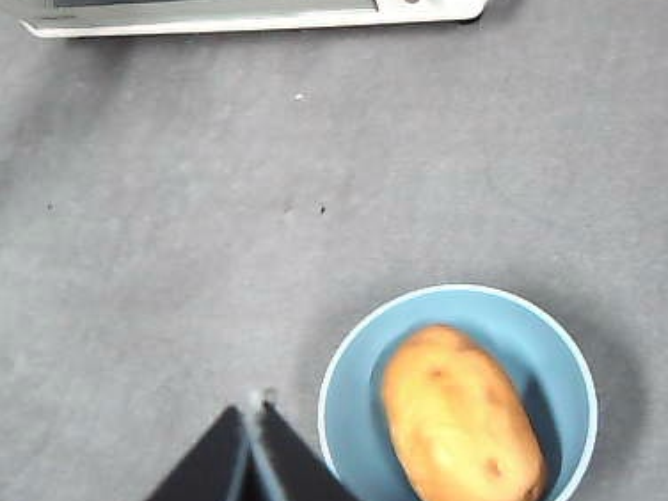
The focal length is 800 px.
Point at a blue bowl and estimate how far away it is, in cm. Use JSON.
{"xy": [544, 361], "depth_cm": 37.5}
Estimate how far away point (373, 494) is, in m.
0.372
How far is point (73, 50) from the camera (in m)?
0.667
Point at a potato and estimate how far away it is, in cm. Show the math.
Pixel: (464, 439)
Edge pixels: (398, 457), (520, 400)
Apparent size = √((520 − 398)² + (457 − 400)²) = 135 px
Real size ≈ 6.0 cm
Distance from the camera = focal length × real size ÷ apparent size = 800 × 6.0 ÷ 135 = 35.6 cm
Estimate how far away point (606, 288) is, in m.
0.409
